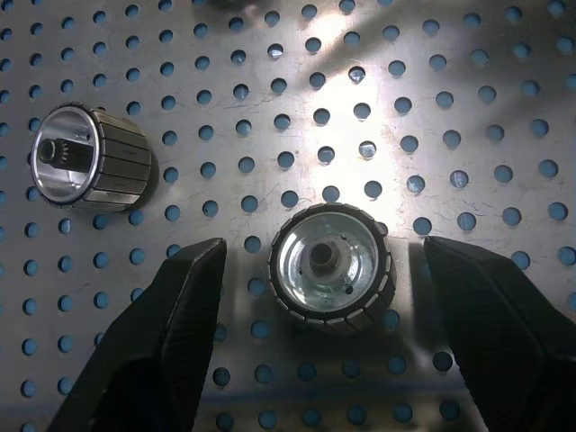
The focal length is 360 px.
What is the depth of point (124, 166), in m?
0.12
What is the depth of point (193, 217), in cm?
13.0
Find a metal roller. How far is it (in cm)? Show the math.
Location: (91, 159)
Opposite edges: (87, 207), (94, 109)
Span in pixels = √((94 - 87)² + (207 - 109)²) = 98 px
Real span ≈ 3.2 cm
Depth = focal length · real span / span in pixels = 360 · 3.2 / 98 = 11.8 cm
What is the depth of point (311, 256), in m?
0.10
